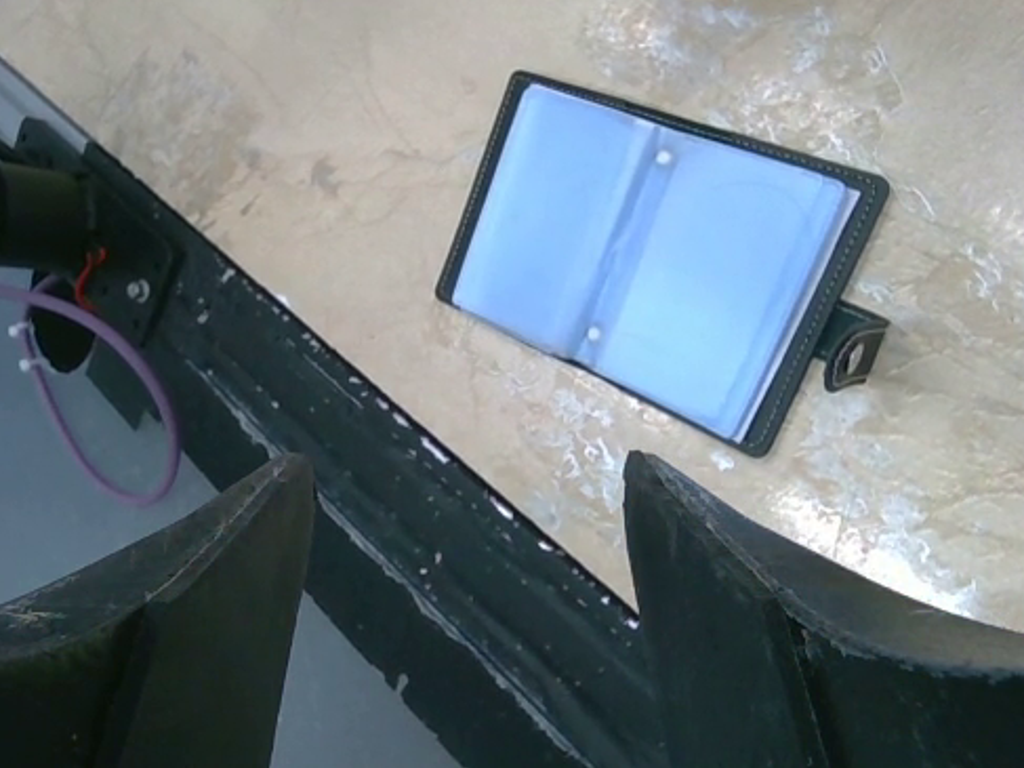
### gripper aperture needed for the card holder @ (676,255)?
0.101 m

